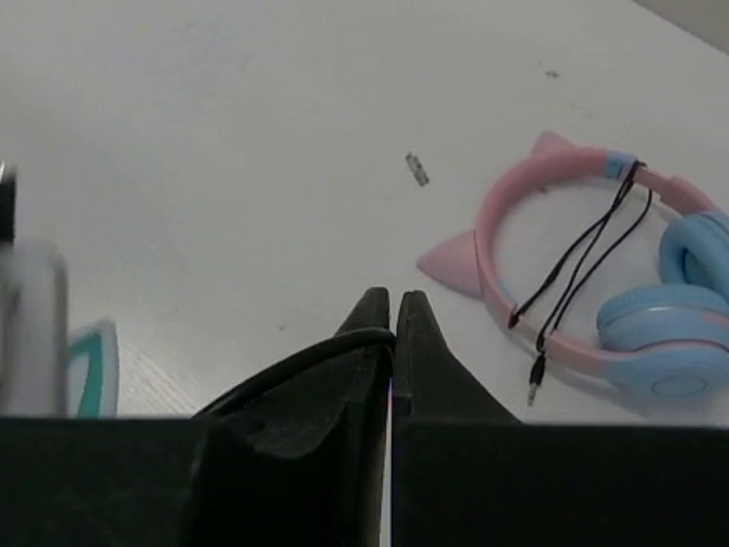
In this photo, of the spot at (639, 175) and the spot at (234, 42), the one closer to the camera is the spot at (639, 175).
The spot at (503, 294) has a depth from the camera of 42.6 cm.
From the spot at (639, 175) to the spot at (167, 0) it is 42.5 cm.
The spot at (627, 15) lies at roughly 60.2 cm from the camera.
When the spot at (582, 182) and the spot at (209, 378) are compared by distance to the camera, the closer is the spot at (209, 378).
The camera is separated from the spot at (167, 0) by 57.3 cm.
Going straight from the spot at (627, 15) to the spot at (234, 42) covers 37.2 cm.
